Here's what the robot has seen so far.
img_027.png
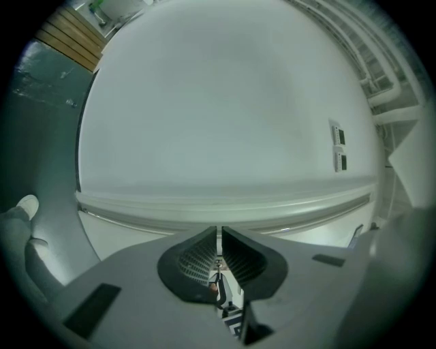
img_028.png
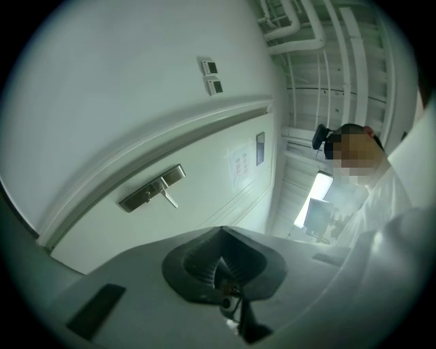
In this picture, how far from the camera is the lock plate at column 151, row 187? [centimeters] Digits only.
46.6
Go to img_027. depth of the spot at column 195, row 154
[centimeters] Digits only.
29.5
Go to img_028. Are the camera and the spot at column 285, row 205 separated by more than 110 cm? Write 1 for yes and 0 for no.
1
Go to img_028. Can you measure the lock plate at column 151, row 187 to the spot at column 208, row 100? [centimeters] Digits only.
57.7
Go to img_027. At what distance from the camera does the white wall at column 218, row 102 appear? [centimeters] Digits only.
28.1
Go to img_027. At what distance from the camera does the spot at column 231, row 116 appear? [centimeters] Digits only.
28.5
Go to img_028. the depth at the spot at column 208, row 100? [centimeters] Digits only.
51.7
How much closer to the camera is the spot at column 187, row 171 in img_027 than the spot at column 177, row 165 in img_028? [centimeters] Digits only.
22.0
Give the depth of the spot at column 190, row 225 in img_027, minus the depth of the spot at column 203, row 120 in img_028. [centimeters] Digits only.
-23.7
